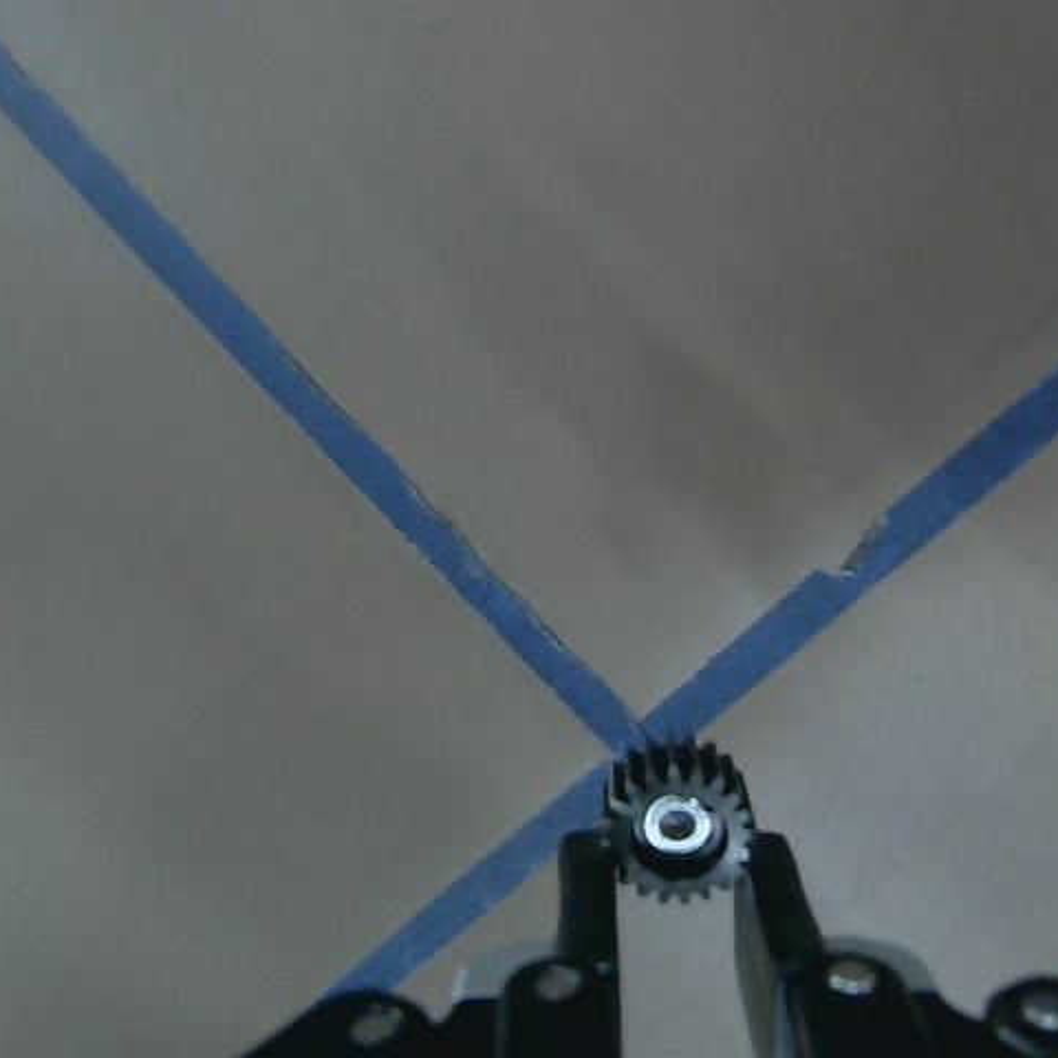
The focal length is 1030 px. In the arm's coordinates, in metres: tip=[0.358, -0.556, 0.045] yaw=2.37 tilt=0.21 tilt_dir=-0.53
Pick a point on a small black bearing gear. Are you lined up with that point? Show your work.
Small black bearing gear: pixel (677, 814)
Spot straight below the gripper: (672, 898)
Error right in the image ~ 0.001 m
Error up in the image ~ 0.013 m
Image right, in the arm's axes = (cos(yaw), sin(yaw)) = (cos(2.37), sin(2.37)) = (-0.717, 0.697)
Image up, in the arm's axes = (-sin(yaw), cos(yaw)) = (-0.697, -0.717)
Move = error right * image right + error up * image up = 0.001 * (-0.717, 0.697) + 0.013 * (-0.697, -0.717) = (-0.010, -0.009) m
Goal = tip + move = (0.358, -0.556) + (-0.010, -0.009) = (0.348, -0.565) m
Length of the move = sqrt((-0.010)**2 + (-0.009)**2) = 0.013 m
Lined up (within 0.02 m)? 0.013 < 0.02, so yes
